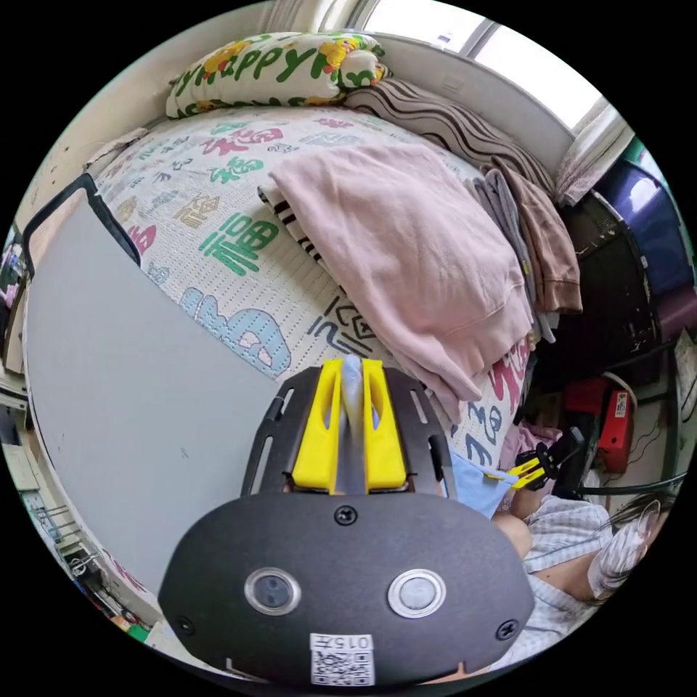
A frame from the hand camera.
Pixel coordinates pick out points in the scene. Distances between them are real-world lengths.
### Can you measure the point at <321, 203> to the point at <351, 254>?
8.6 centimeters

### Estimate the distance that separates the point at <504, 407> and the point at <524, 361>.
12.7 centimeters

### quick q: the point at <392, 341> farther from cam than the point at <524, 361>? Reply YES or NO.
NO

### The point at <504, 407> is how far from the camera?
27.7 centimeters

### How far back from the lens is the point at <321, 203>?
21.3 centimeters

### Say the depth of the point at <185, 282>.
20.1 centimeters

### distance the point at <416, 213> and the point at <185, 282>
30.3 centimeters

